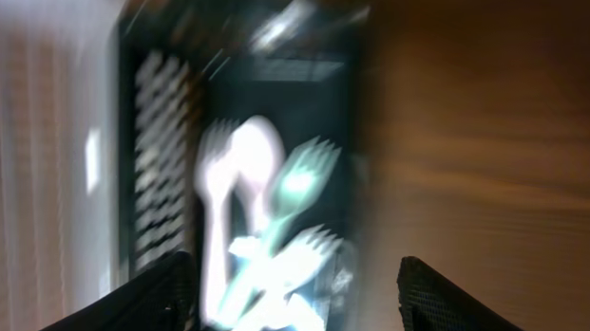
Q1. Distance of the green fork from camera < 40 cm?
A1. yes

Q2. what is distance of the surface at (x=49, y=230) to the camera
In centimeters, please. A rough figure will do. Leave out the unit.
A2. 28

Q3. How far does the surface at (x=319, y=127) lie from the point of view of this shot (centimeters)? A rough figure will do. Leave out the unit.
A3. 23

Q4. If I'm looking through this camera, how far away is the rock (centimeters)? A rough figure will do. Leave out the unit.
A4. not in this picture

